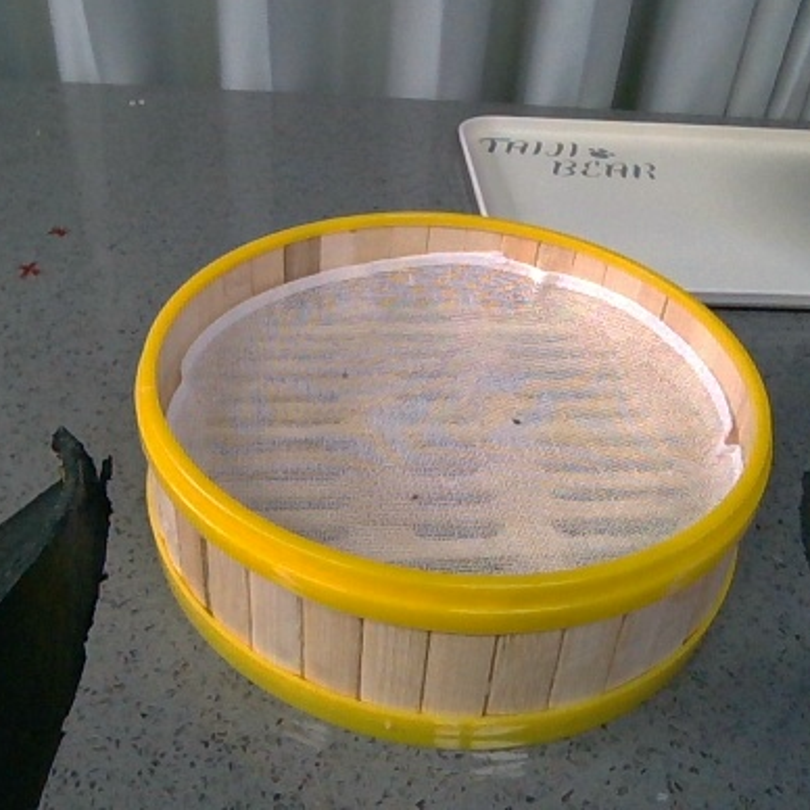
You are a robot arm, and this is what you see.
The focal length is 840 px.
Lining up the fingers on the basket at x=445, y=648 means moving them 0.010 metres to the right and 0.110 metres down.
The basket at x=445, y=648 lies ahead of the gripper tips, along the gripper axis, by 0.066 metres.
